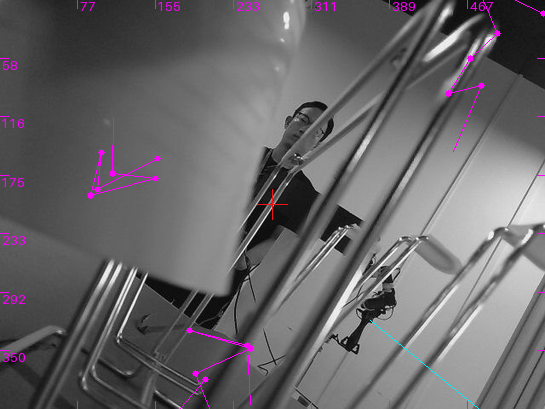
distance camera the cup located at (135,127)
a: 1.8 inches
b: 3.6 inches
b

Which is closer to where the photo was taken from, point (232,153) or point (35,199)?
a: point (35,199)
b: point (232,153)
a

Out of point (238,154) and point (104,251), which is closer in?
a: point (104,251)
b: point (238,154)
a

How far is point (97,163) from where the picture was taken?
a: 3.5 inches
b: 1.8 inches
a

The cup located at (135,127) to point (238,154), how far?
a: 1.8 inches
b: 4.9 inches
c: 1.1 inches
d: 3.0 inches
c

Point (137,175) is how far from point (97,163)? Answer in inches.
0.3 inches

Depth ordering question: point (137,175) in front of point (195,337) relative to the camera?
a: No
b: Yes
b

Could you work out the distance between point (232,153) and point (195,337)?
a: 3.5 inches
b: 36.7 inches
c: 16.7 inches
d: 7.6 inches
c

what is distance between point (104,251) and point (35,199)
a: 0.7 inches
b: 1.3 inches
a

